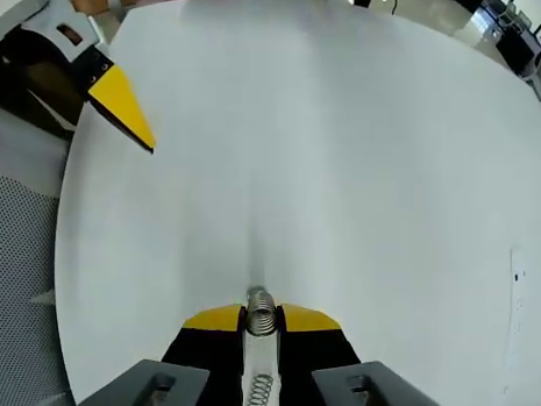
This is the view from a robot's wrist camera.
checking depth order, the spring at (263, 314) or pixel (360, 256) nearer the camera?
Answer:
The spring at (263, 314).
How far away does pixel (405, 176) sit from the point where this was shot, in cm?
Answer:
23.0 centimetres.
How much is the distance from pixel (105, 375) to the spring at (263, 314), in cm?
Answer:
18.4 centimetres.
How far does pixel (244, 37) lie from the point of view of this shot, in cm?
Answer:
26.4 centimetres.
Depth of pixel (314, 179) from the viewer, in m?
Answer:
0.218 metres.
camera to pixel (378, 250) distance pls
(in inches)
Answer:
8.1 inches.
